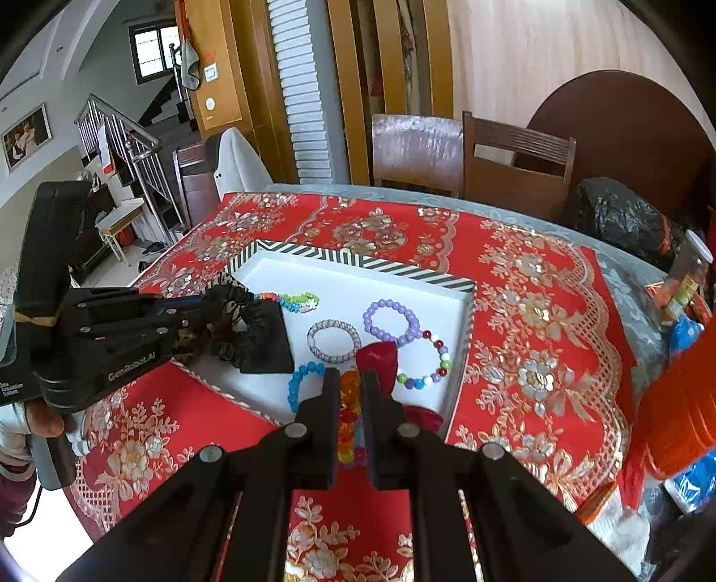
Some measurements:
1. Please verify whether the lens is less than 100 centimeters from point x=456, y=247. Write 1 for yes and 0 for no.
1
2. distance point x=456, y=247 and point x=150, y=231
Report lengths in centimeters. Tell me briefly.
Close to 288.5 centimeters.
3. How far away from the viewer does point x=501, y=271 sit? Report lengths in centimeters. Tell me briefly.
Roughly 35.9 centimeters.
4. Relative to the camera, is point x=255, y=216 nearer than point x=150, y=231? Write 1 for yes and 0 for no.
1
5. What's the camera depth reading for point x=162, y=165? Report lengths in centimeters. Tell me briefly.
It's about 167.0 centimeters away.
6. Tell me which of point x=194, y=152 and point x=330, y=305 sits nearer to the lens. Tell me briefly.
I'd say point x=330, y=305.
7. Length of the straight line joining point x=255, y=216 and point x=194, y=152? Report lengths in centimeters. Tell me briefly.
73.0 centimeters or so.
